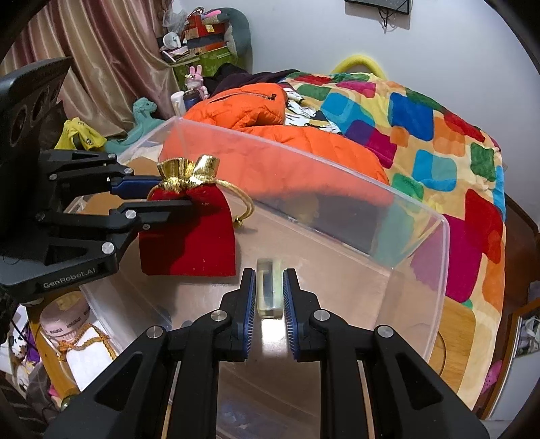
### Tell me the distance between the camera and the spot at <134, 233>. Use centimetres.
Approx. 10.5cm.

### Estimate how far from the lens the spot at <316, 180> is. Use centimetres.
Approx. 14.8cm.

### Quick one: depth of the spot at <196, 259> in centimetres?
Approx. 14.3cm.

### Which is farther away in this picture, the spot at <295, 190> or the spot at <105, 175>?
The spot at <295, 190>.

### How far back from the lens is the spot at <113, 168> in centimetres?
Approx. 12.1cm.

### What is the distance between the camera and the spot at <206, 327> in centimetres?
Approx. 7.0cm.

